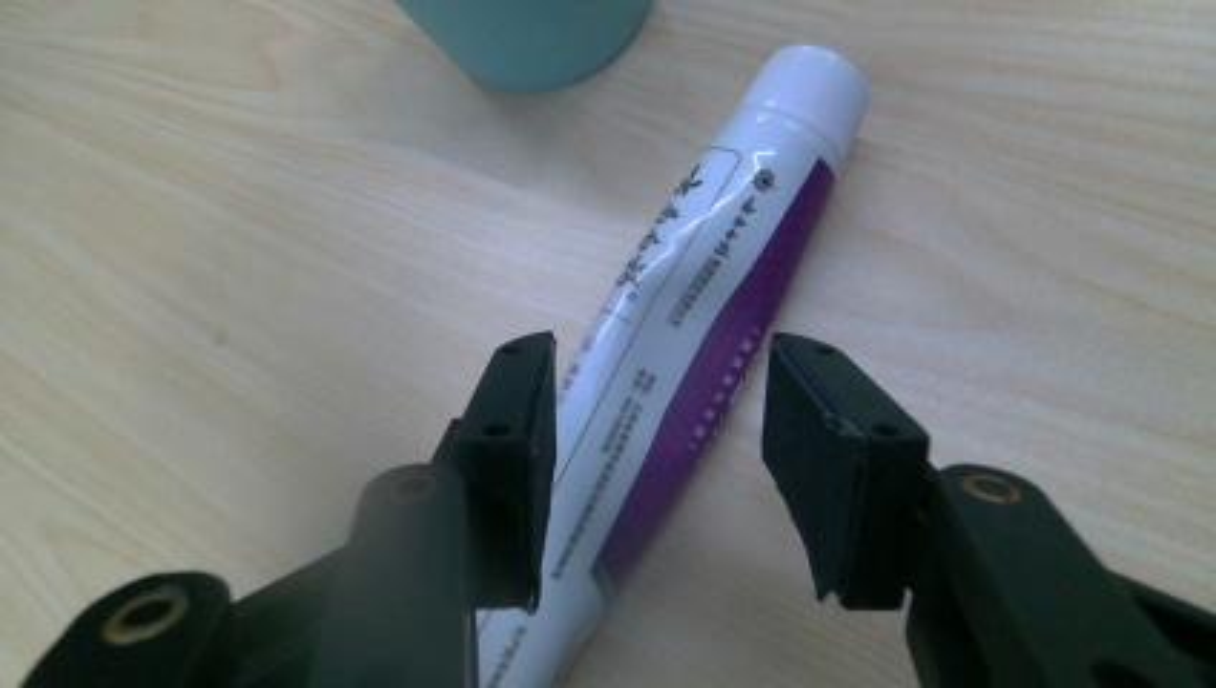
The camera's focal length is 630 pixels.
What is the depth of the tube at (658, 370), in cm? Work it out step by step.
Real size ≈ 3.5 cm
Endpoints: (588, 333), (728, 406)
Size in pixels = √((728 - 588)² + (406 - 333)²) = 158 px
Depth = focal length · real size / size in pixels = 630 · 3.5 / 158 = 14.0 cm
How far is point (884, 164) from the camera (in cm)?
15.3
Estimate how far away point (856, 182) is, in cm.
15.4
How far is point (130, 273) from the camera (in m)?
0.217
